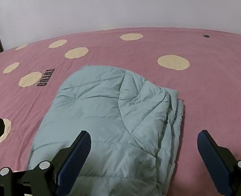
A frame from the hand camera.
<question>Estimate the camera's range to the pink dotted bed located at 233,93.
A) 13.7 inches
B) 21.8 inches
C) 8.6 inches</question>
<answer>A</answer>
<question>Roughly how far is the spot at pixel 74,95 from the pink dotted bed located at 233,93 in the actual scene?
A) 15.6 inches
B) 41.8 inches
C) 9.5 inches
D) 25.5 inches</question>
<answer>A</answer>
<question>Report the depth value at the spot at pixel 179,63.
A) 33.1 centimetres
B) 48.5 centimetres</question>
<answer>B</answer>
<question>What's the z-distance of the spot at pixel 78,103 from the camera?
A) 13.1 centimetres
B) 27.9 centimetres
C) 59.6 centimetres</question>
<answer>B</answer>
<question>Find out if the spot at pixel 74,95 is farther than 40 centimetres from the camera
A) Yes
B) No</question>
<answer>B</answer>
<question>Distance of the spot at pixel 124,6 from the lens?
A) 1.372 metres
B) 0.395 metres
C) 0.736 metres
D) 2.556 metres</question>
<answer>C</answer>
